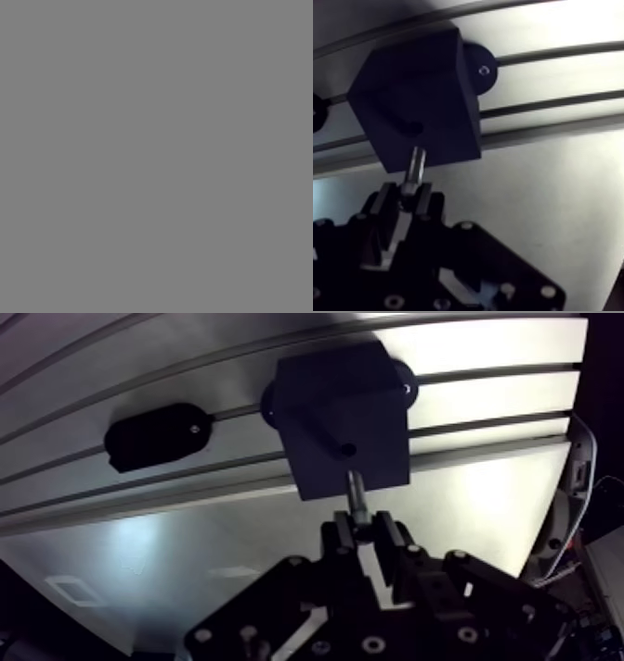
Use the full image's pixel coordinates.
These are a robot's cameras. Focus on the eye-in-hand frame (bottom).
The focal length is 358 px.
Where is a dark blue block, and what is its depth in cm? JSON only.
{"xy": [342, 418], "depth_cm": 19.6}
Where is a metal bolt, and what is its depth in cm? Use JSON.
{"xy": [356, 495], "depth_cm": 18.8}
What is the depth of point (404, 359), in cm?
23.8
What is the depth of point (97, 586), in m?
0.466
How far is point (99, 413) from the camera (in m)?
0.271
